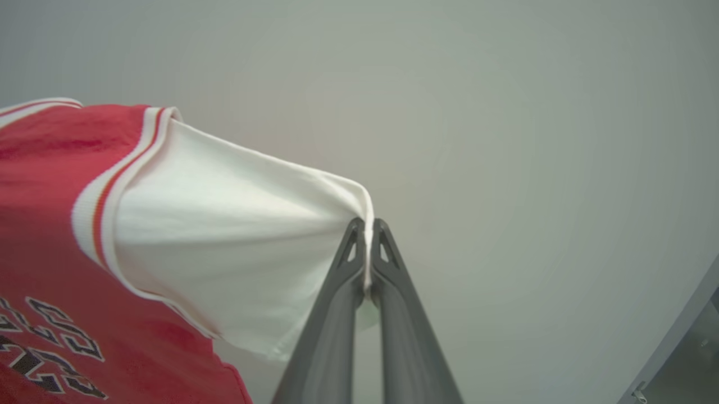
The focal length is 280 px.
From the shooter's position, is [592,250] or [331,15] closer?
[331,15]

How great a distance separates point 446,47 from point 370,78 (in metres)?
0.076

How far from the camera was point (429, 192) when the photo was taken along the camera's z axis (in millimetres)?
298

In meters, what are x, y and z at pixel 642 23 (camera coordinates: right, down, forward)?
(0.265, -0.167, 0.240)

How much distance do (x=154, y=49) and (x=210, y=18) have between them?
6.8cm

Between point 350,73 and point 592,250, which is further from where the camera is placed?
point 592,250

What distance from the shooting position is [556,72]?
25.5 centimetres

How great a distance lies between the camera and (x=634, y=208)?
0.286m

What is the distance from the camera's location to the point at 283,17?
0.843ft

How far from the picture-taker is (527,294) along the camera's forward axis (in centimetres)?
32.7

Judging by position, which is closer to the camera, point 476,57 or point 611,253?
point 476,57

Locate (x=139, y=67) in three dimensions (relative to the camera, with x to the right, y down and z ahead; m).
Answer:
(-0.226, -0.138, 0.274)

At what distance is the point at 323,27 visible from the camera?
256 millimetres

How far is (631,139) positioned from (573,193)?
74mm

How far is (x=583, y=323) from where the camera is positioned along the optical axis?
0.334 meters

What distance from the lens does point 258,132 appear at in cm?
28.7

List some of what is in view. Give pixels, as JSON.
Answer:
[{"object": "garment", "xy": [50, 186]}]

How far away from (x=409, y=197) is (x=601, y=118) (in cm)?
20.2
